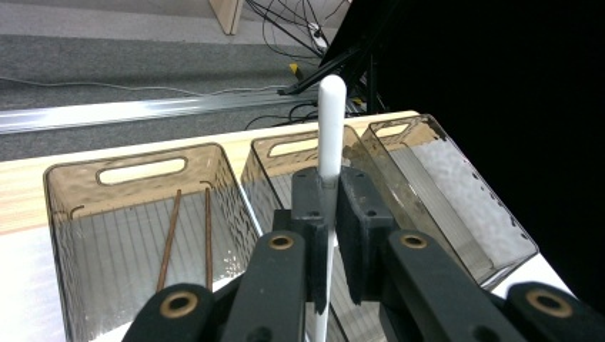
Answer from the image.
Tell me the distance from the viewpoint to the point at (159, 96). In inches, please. 49.8
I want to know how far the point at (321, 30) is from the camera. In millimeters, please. 1925
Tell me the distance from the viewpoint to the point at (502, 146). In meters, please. 1.003
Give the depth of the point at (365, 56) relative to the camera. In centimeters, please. 140.4
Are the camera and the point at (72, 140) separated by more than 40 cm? Yes.
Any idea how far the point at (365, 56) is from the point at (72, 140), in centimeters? 120.8
